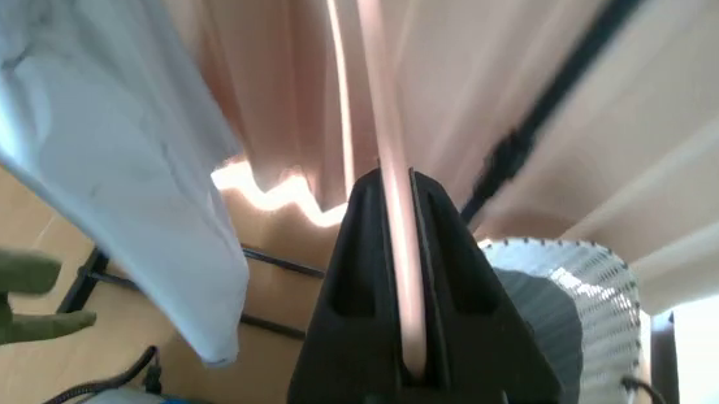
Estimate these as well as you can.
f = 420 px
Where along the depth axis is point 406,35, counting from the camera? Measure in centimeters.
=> ~56.9 centimeters
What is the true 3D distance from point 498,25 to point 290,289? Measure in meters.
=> ~0.791 meters
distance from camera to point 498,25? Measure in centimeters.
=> ~51.4 centimeters
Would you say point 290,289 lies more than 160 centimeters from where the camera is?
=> no
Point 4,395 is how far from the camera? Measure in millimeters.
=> ~919 millimeters
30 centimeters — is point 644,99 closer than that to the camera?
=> no
